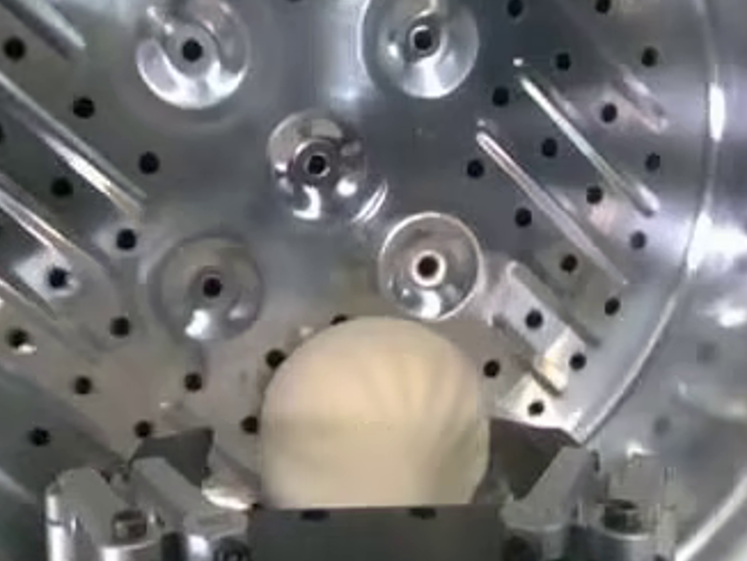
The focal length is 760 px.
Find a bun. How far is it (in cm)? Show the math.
Location: (374, 417)
Opposite edges: (262, 412), (489, 412)
Size in pixels = 489 − 262 = 227 px
Real size ≈ 7.3 cm
Depth = focal length × real size ÷ size in pixels = 760 × 7.3 ÷ 227 = 24.4 cm
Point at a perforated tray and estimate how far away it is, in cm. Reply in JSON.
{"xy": [58, 143], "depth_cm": 22.3}
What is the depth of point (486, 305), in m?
0.26
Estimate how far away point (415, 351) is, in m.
0.24
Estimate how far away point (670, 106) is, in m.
0.26
